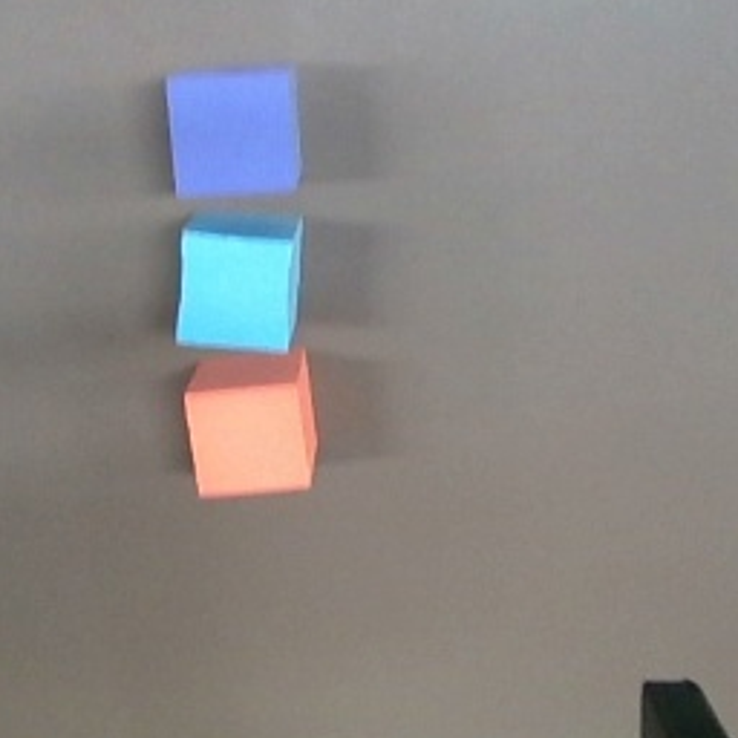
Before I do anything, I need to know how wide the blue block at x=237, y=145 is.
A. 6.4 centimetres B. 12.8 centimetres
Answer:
A
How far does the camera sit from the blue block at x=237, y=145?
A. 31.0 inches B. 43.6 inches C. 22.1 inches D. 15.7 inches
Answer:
C
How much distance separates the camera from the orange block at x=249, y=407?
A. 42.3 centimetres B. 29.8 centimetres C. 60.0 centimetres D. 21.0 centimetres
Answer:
C
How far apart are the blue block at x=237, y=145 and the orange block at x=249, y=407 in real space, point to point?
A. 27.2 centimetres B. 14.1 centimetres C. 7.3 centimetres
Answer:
B
